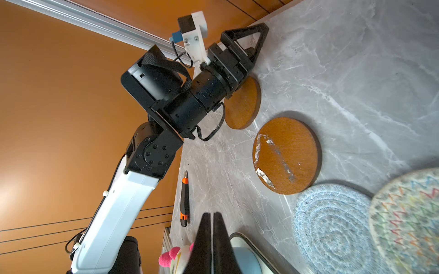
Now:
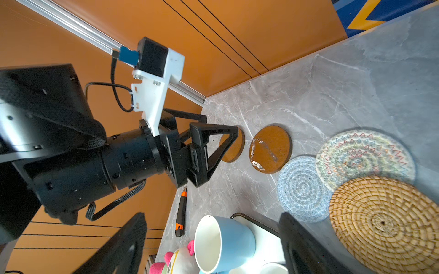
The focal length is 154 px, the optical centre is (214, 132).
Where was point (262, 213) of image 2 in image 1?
[271, 243]
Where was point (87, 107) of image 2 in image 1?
moved
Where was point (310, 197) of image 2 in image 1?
[350, 262]
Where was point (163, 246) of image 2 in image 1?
[174, 226]
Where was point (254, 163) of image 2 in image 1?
[259, 172]
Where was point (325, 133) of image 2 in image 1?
[396, 151]
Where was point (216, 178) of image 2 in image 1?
[215, 173]
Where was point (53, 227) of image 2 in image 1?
[64, 225]
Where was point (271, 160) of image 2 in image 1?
[284, 176]
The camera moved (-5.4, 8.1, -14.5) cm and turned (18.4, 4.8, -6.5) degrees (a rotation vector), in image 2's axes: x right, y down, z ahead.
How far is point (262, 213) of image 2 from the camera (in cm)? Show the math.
Same point in image 1: (271, 243)
Lens distortion: small, but non-square pixels can throw off triangulation
Depth ≈ 33.0 cm
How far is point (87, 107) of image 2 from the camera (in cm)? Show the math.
Same point in image 1: it moved, so can't triangulate
Depth ≈ 13.5 cm
